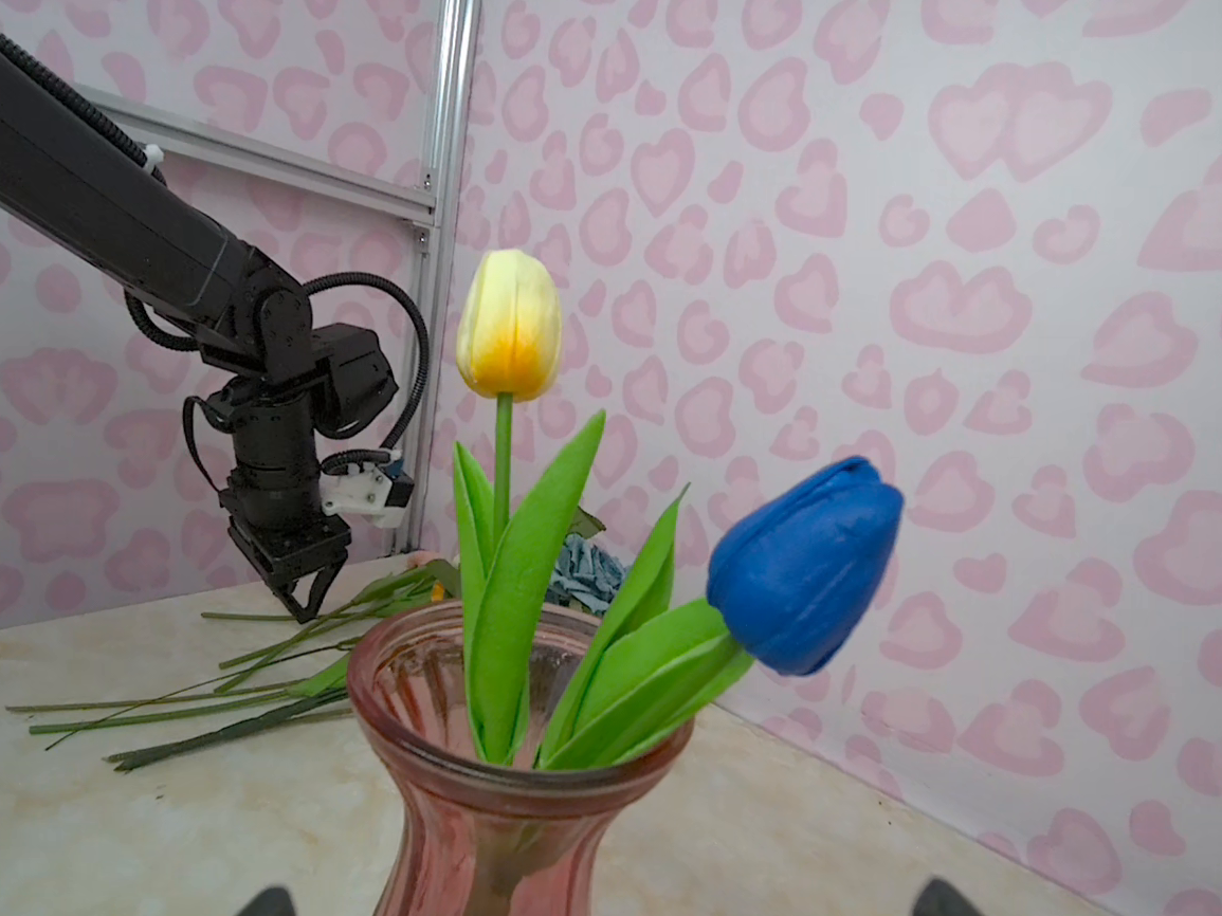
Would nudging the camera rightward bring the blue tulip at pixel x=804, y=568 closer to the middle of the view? Yes
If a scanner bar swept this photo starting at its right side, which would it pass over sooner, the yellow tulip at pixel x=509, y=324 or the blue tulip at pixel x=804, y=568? The blue tulip
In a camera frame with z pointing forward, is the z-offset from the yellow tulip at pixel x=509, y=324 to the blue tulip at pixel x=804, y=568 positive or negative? Negative
